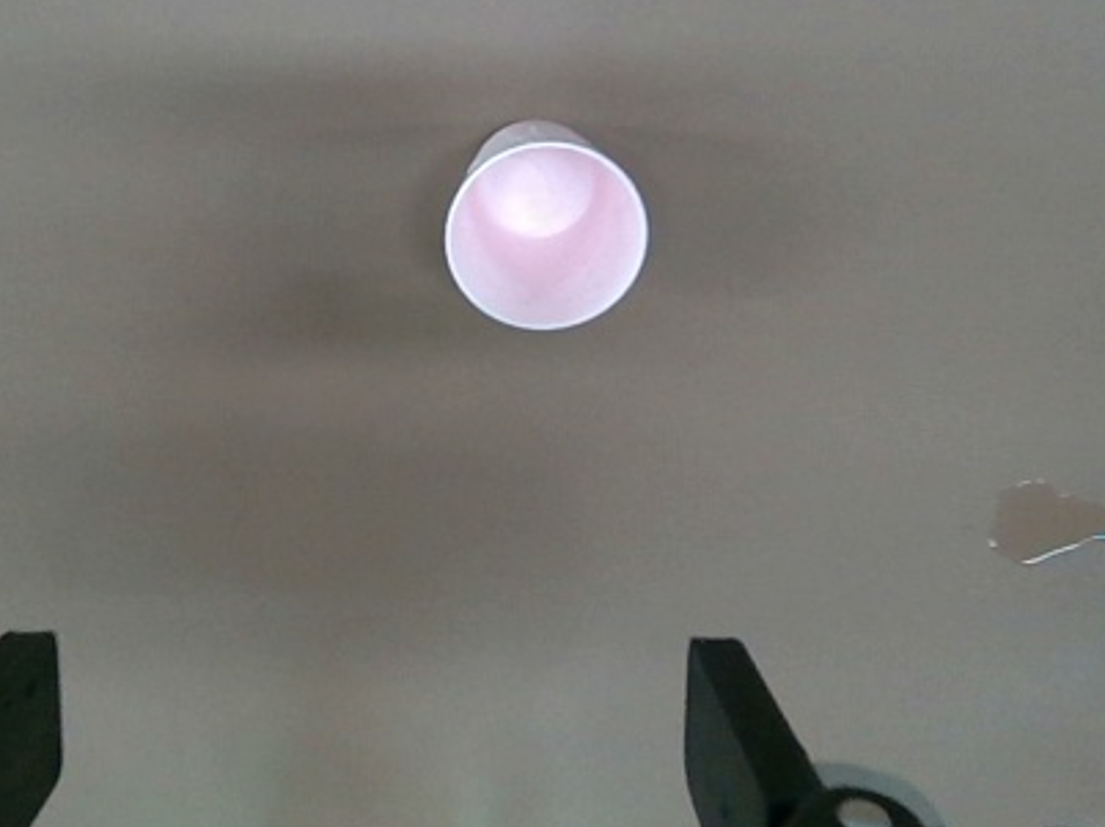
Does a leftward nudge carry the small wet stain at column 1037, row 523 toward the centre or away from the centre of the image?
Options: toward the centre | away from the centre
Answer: toward the centre
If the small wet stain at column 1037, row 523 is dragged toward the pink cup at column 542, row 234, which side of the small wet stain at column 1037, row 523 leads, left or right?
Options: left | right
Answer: left
